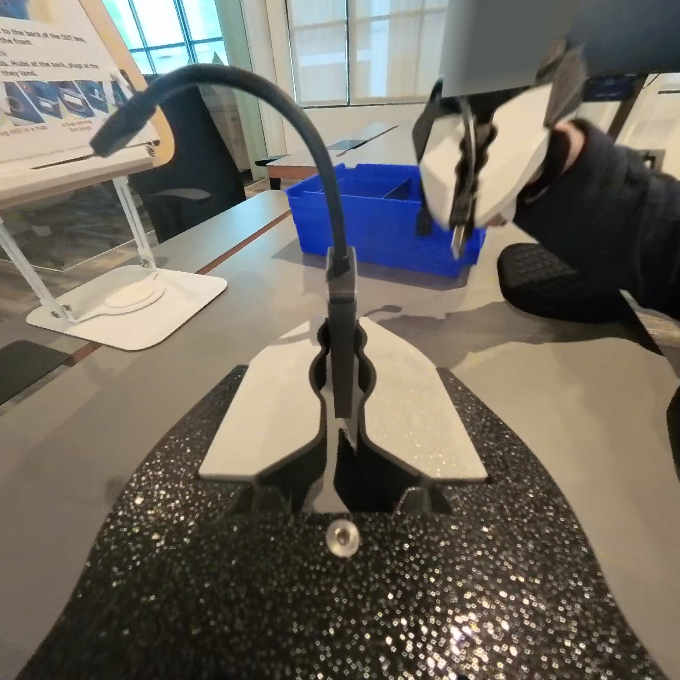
Looking through the camera, pixel (574, 146) is about 0.212 m away.
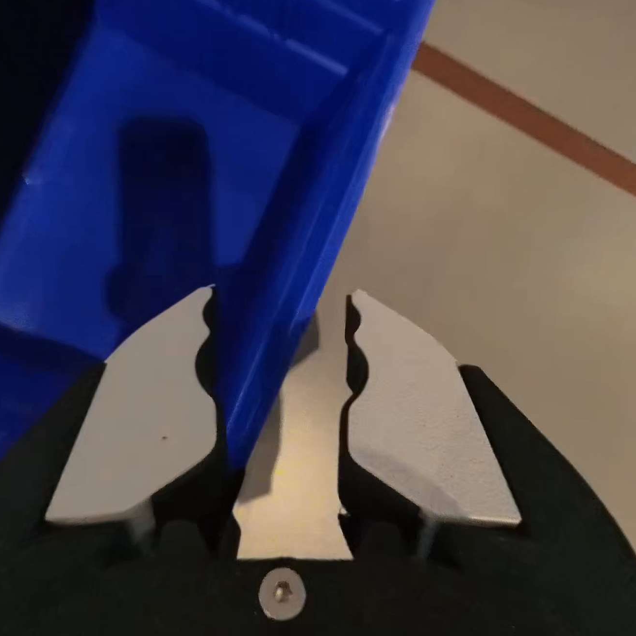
Looking through the camera, the brown strip at (563, 141) is about 0.277 m away.
